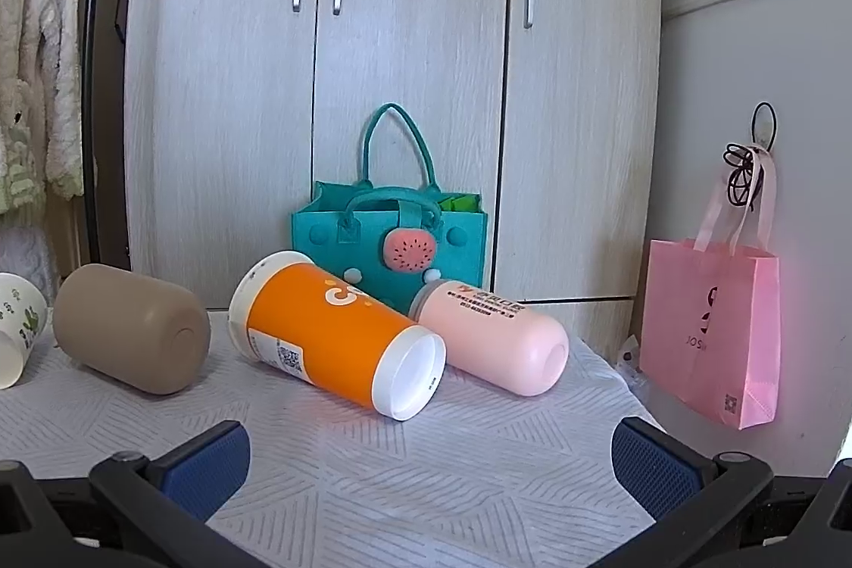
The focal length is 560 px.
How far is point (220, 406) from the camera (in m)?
0.34
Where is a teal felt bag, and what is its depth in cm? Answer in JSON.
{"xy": [385, 238], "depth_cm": 81.6}
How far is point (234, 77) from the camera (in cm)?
89.2
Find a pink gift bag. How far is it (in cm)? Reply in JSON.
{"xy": [710, 348], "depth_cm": 81.4}
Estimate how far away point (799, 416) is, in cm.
68.3
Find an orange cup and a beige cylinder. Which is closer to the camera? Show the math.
Orange cup: pixel (293, 317), depth ≈ 35.4 cm
Beige cylinder: pixel (142, 331), depth ≈ 32.0 cm
Depths: 32.0 < 35.4
Closer to the camera: beige cylinder
